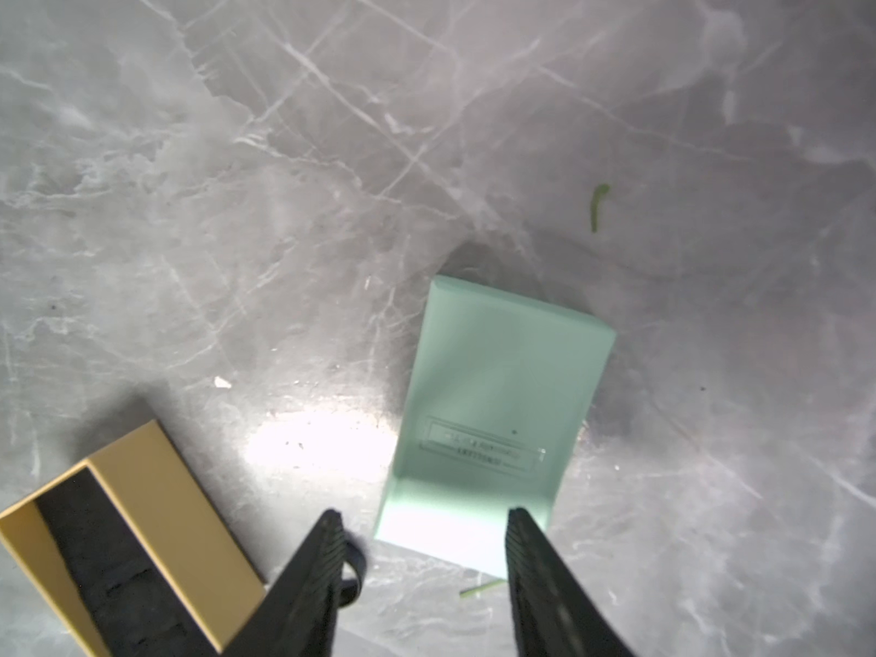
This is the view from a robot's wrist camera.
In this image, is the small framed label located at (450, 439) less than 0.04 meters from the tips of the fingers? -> Yep.
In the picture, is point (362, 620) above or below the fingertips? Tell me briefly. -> In the picture, point (362, 620) is below the fingertips.
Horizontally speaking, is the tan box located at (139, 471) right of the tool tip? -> Nope.
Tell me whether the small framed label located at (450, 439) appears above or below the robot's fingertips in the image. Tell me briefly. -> The small framed label located at (450, 439) appears above the robot's fingertips in the image.
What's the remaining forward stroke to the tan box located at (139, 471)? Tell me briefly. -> The tan box located at (139, 471): 0.03 meters.
